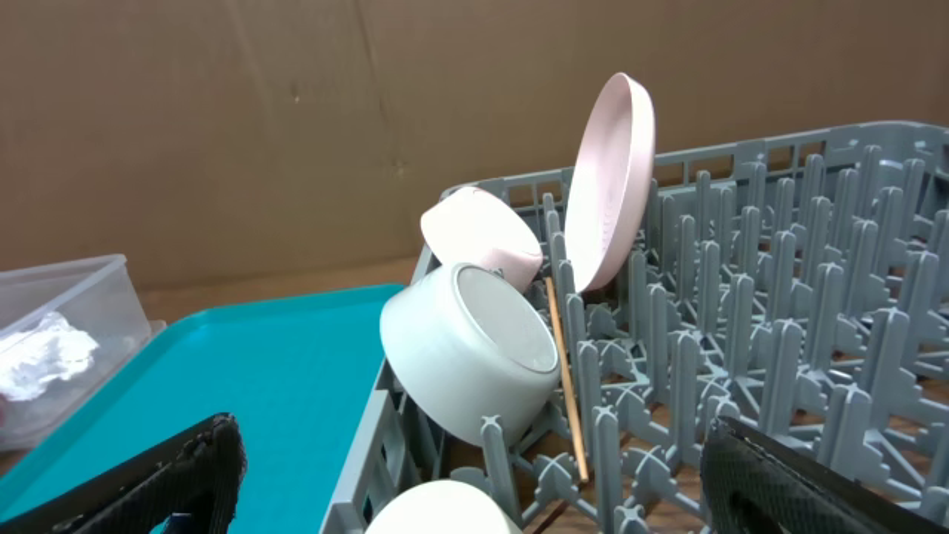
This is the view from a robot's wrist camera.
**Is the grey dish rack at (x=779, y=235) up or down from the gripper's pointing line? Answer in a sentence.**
For pointing at the grey dish rack at (x=779, y=235), the required vertical shift in the gripper's frame is down.

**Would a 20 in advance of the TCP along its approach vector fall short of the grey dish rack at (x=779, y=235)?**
No.

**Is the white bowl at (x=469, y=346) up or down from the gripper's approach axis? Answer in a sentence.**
In the end effector's frame, the vertical direction toward the white bowl at (x=469, y=346) is down.

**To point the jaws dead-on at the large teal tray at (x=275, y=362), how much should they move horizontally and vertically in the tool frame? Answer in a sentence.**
The alignment correction needed for the large teal tray at (x=275, y=362) in the gripper frame is 7.7 in left and 8.4 in down.

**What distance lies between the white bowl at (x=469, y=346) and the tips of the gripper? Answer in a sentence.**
The straight-line distance between the gripper tips and the white bowl at (x=469, y=346) is 5.9 in.

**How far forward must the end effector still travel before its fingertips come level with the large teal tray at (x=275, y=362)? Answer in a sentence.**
Only counting the approach direction, the large teal tray is forward of the fingertip plane by 12.5 in.

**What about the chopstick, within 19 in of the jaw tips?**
Yes.

